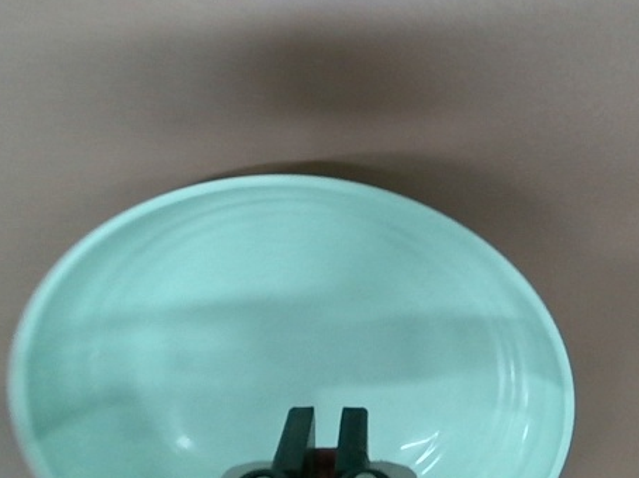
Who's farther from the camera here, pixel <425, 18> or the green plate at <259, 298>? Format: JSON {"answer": "green plate at <259, 298>"}
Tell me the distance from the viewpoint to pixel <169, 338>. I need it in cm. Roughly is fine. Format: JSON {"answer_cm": 20}
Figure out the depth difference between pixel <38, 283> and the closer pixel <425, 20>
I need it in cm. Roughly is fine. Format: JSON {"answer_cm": 5}
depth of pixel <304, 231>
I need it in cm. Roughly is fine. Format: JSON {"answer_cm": 18}
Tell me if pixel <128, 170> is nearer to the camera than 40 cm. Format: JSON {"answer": true}
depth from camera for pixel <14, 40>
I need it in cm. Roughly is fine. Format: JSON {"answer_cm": 17}
